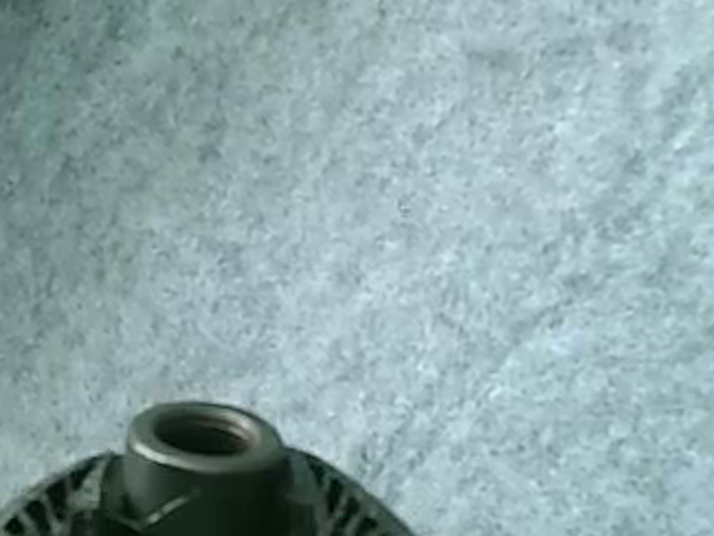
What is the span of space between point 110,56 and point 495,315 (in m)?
0.15

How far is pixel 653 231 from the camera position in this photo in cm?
19.3

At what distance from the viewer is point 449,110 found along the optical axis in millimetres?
224

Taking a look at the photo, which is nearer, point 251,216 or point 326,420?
point 326,420

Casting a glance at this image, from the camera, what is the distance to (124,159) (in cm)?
26.7

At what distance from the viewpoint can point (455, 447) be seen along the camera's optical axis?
0.20 m

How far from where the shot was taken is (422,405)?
7.91 inches

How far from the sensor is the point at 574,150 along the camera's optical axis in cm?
20.6

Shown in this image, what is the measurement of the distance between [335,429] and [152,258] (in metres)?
0.07

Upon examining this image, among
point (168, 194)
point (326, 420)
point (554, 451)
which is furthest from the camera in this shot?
point (168, 194)

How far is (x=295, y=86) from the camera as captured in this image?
0.25 meters

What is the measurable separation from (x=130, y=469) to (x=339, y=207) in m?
0.12

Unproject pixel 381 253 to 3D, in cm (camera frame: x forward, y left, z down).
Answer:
(21.9, -0.5, -0.3)

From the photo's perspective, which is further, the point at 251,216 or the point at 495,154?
the point at 251,216

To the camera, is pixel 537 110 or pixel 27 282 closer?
pixel 537 110

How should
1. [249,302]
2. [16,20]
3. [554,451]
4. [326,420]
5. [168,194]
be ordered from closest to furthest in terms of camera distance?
[554,451] → [326,420] → [249,302] → [168,194] → [16,20]

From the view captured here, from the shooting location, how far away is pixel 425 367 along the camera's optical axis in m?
0.20

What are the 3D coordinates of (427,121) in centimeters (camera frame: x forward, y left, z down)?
(22.6, -1.6, -3.3)

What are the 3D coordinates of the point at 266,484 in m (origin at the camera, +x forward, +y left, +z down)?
(0.114, 0.010, 0.025)

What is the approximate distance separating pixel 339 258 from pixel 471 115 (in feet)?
0.14

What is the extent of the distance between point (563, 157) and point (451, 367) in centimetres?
4.9

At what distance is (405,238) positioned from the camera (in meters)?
0.22

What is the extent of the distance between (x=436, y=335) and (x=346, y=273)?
0.03 metres
